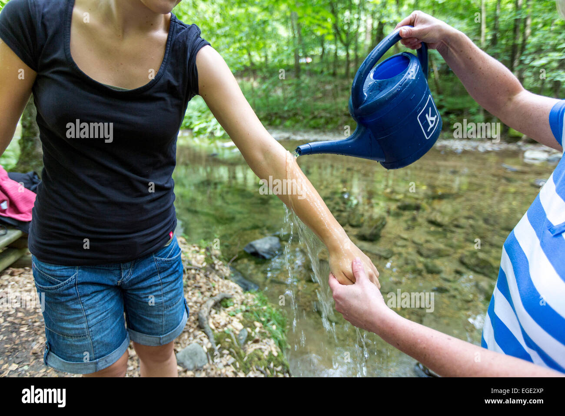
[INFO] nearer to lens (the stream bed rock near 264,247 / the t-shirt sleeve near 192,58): the t-shirt sleeve
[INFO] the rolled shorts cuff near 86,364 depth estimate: 107 centimeters
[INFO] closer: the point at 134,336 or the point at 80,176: the point at 80,176
